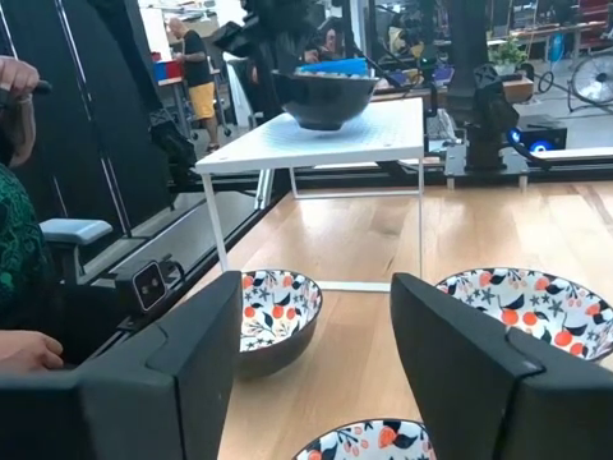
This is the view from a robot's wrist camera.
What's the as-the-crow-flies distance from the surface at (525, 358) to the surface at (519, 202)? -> 63.9cm.
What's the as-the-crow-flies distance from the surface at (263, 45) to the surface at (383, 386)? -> 41.1cm.
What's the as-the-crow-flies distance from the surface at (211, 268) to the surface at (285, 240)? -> 12.7cm.
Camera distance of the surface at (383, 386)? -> 32.3cm.
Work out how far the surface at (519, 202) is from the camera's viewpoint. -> 63.5cm.
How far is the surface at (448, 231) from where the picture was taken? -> 58.3cm.
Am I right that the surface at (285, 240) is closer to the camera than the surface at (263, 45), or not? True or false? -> False.
